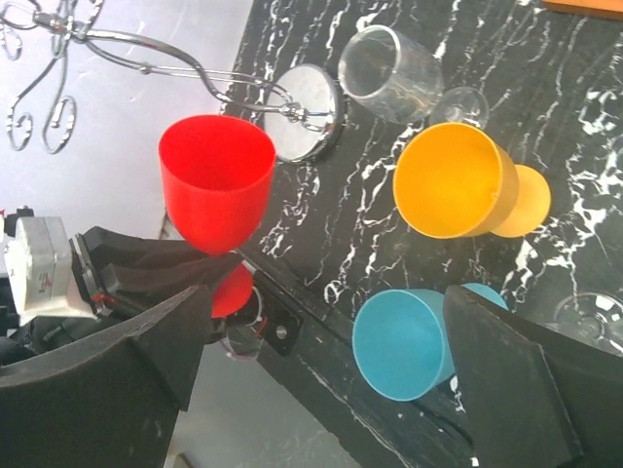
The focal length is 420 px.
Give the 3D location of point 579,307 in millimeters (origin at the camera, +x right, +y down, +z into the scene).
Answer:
(250, 69, 379)

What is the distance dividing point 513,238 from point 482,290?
0.207ft

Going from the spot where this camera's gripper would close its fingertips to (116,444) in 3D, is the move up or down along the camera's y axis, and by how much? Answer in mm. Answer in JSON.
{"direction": "down", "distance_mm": 23}

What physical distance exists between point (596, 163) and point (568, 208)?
0.152 feet

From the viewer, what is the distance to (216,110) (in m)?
0.79

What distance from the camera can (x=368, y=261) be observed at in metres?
0.54

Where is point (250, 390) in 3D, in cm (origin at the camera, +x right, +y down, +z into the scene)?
(-9.8, 25.4, 68.8)

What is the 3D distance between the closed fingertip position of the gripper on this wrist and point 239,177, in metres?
0.21

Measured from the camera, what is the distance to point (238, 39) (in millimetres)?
742

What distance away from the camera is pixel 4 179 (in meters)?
0.67

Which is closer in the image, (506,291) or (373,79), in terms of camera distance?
(373,79)

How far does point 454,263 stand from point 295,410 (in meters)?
0.33

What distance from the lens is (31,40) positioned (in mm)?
609

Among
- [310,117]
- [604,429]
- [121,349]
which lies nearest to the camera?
[604,429]

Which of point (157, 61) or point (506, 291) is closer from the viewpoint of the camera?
point (506, 291)

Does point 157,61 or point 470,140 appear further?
point 157,61

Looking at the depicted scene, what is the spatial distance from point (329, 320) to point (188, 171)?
1.090 ft

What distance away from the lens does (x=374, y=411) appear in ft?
1.74

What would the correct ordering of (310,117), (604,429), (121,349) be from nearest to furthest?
(604,429) < (121,349) < (310,117)

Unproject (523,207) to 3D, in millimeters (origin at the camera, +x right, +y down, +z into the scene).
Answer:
(213, -27, 414)

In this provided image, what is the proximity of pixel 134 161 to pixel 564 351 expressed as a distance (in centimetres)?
81.3

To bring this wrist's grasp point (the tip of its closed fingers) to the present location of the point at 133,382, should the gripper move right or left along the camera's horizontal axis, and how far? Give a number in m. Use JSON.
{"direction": "left", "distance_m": 0.038}

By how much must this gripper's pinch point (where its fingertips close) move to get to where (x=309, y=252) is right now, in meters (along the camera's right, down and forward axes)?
(-0.002, 0.007, 0.464)

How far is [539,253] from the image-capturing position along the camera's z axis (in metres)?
0.40

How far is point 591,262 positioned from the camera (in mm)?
374

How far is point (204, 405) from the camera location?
77.3 centimetres

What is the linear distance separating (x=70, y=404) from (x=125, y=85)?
2.460 ft
